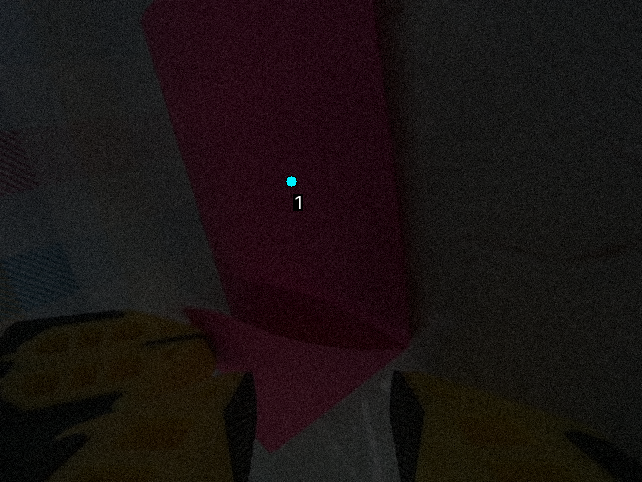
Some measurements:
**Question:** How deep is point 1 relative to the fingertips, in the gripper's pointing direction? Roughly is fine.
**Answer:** 36 mm

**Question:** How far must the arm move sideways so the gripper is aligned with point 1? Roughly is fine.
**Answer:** left: 8 mm

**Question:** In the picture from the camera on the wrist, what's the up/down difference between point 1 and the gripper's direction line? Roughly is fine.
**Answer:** up: 40 mm

